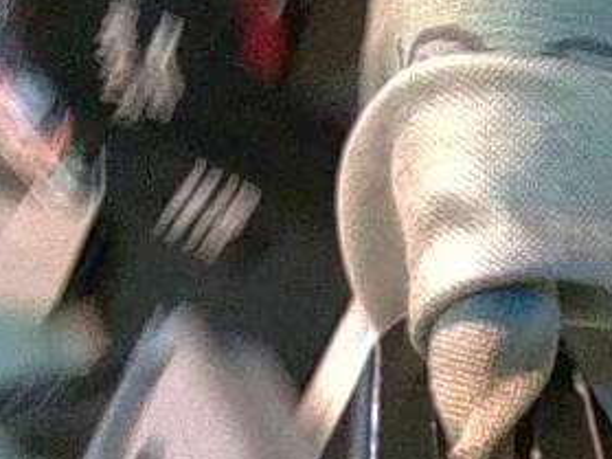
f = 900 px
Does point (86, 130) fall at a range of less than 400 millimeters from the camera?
no
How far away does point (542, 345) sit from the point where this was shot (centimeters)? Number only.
7.8
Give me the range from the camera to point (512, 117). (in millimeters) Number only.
86
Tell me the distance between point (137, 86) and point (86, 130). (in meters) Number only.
0.067
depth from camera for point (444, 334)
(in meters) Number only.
0.081
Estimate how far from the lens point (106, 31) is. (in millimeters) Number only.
913
